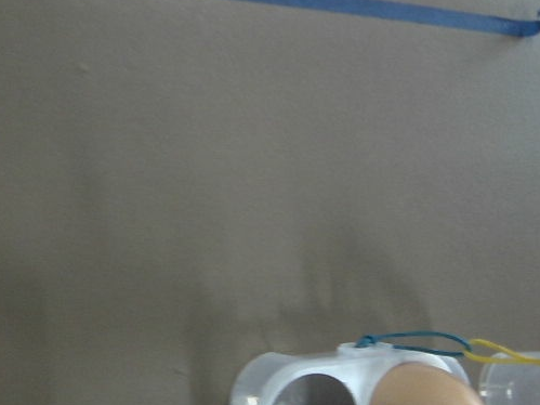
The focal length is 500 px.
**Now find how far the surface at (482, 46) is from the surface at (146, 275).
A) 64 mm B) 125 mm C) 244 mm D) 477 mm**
C) 244 mm

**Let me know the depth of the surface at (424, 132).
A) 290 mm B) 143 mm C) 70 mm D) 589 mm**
A) 290 mm

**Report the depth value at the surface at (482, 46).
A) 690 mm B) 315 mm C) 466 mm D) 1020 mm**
B) 315 mm

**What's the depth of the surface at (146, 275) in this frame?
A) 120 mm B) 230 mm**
B) 230 mm

